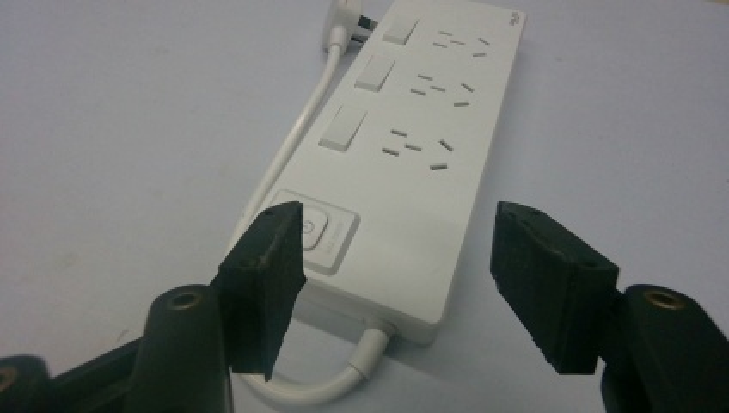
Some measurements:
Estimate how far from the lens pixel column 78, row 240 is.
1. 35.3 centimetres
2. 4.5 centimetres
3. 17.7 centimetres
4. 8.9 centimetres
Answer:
3.
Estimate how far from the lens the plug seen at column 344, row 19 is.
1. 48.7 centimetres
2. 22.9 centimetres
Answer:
2.
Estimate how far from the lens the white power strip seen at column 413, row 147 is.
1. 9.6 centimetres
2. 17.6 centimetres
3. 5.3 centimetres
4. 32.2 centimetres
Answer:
2.
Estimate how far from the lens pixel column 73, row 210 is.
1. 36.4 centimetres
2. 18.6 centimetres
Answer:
2.
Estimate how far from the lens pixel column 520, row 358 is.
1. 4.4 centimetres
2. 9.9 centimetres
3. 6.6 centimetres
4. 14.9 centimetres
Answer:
4.
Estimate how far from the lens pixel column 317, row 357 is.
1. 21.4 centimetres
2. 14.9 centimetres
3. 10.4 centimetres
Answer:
2.
